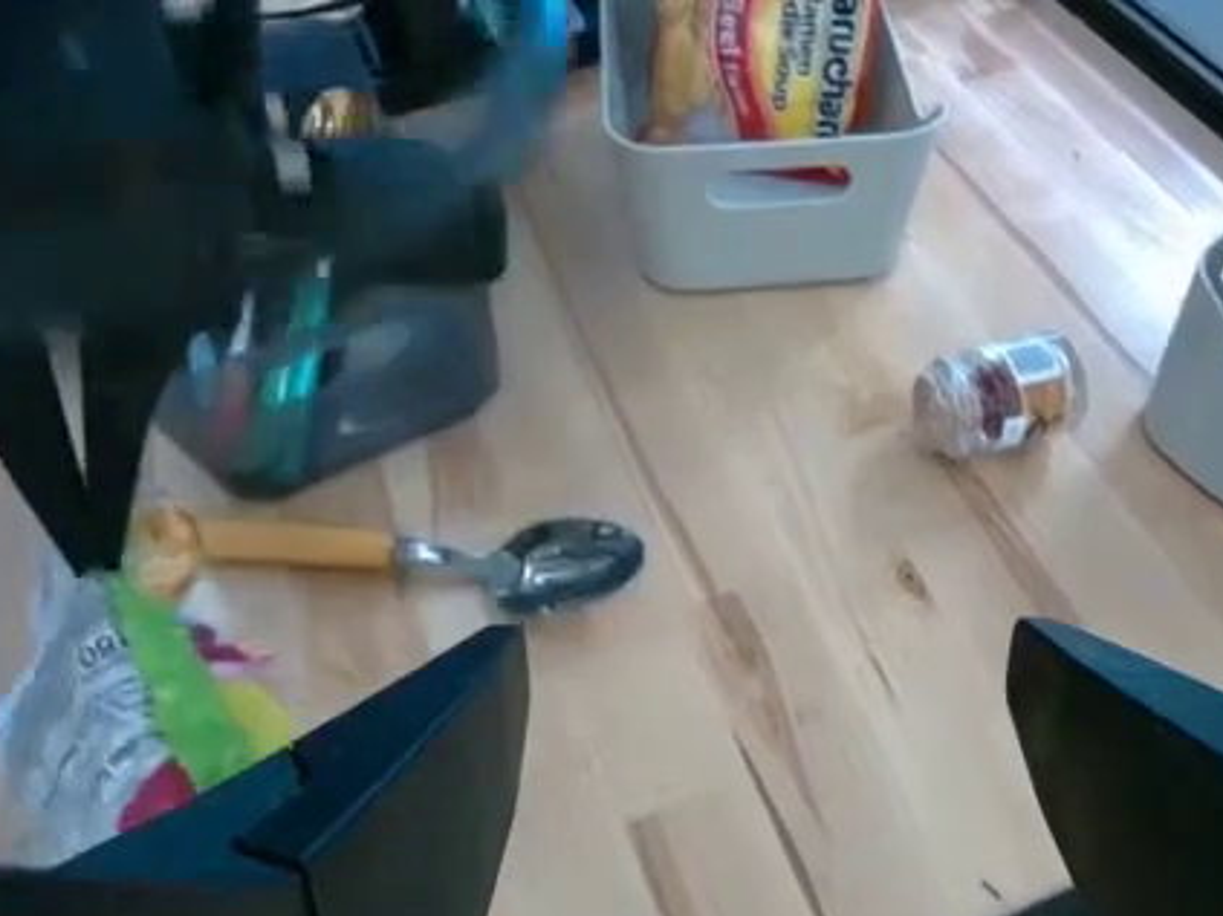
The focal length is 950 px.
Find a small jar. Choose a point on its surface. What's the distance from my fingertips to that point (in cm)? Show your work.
Where the fingertips would meet: at (792, 675), depth ~ 10.9 cm
Small jar: at (998, 391), depth ~ 35.0 cm
Ahead = object depth - fingertip depth = 35.0 - 10.9 = 24.1 cm
Right of the fingertips ~ 10.0 cm
Down from the fingertips ~ -6.4 cm
Straight-line distance = sqrt(ahead**2 + right**2 + down**2) = sqrt(24.1**2 + 10.0**2 + (-6.4)**2) = 26.9 cm
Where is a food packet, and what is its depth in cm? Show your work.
Pixel: (758, 76)
Edge pixels: (651, 72), (868, 72)
Apparent size = 868 - 651 = 217 px
Actual size ~ 10.2 cm
Depth = focal length * actual size / apparent size = 950 * 10.2 / 217 = 44.7 cm
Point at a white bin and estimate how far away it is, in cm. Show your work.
Pixel: (735, 232)
Edge pixels: (614, 145), (932, 145)
Apparent size = 932 - 614 = 318 px
Actual size ~ 12.6 cm
Depth = focal length * actual size / apparent size = 950 * 12.6 / 318 = 37.6 cm
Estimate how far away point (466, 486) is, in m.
0.38
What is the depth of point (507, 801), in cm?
9.8
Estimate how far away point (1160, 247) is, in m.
0.44
